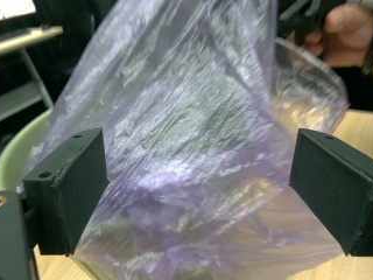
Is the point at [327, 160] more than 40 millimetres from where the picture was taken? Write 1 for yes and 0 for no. 1
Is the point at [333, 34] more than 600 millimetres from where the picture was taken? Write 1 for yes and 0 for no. 0
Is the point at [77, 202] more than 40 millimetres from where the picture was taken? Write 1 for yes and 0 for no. 1
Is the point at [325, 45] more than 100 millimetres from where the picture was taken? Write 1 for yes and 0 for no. 1
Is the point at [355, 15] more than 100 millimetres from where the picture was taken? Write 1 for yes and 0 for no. 1
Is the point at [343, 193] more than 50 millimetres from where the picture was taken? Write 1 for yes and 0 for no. 1
